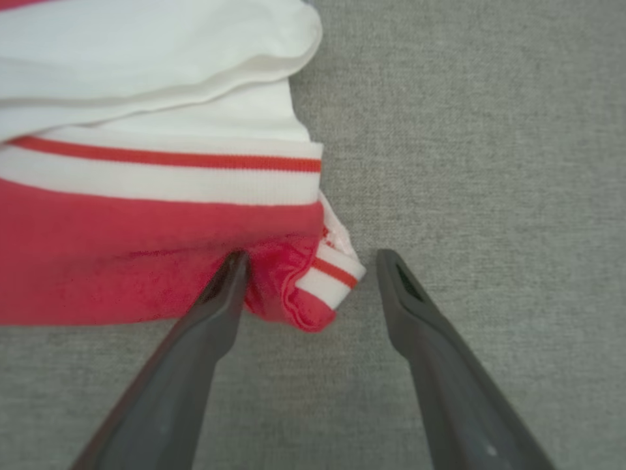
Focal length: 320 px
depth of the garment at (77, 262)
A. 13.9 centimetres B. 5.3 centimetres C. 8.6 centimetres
C
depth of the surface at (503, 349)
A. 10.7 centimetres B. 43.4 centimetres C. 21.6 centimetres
A
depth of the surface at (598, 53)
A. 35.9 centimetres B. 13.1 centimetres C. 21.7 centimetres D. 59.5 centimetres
B
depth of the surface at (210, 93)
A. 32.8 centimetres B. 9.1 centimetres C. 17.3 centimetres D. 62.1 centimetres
B
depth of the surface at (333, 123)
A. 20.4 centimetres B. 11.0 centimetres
B
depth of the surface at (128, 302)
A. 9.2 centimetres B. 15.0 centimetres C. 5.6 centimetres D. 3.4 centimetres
A
